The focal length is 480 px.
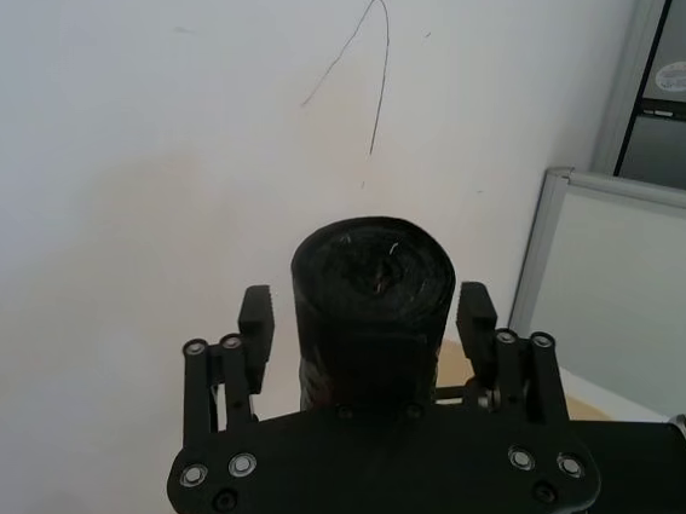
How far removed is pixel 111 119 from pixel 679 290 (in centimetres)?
76.6

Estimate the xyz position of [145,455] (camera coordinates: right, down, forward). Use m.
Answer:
(-0.131, 0.132, 0.320)

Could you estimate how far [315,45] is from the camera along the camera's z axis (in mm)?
283

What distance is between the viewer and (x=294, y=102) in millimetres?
289

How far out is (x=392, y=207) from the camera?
0.42m

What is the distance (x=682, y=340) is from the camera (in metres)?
0.70

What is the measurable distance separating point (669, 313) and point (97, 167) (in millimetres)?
780

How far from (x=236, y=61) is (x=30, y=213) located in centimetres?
12.2

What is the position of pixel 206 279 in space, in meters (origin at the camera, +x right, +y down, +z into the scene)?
(-0.085, 0.014, 0.299)

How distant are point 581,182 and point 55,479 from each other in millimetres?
727

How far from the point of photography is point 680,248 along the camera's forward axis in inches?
26.07

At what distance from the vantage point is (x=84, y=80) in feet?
0.65

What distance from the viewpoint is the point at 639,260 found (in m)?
0.70

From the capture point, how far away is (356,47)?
310mm

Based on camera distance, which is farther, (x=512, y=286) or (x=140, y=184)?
(x=512, y=286)

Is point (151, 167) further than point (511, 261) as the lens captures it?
No

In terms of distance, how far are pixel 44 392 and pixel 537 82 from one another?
23.07 inches

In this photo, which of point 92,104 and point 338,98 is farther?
point 338,98

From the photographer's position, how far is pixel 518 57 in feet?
1.66

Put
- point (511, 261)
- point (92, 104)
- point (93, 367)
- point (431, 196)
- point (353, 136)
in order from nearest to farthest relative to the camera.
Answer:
point (92, 104) → point (93, 367) → point (353, 136) → point (431, 196) → point (511, 261)

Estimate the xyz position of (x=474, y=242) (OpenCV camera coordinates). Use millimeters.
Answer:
(168, -18, 603)

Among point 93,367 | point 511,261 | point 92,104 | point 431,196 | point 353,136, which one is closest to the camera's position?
point 92,104

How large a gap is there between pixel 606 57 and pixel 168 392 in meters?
0.84
